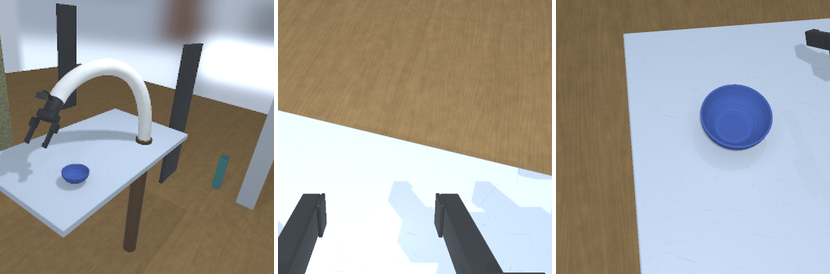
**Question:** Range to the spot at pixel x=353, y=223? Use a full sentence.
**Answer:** Looking through the camera, the spot at pixel x=353, y=223 is about 0.9ft away.

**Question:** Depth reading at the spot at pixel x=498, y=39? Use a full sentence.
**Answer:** Seen from the camera, the spot at pixel x=498, y=39 lies at a depth of 5.8ft.

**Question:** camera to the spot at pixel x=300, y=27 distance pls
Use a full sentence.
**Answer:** Seen from the camera, the spot at pixel x=300, y=27 lies at a depth of 5.5ft.

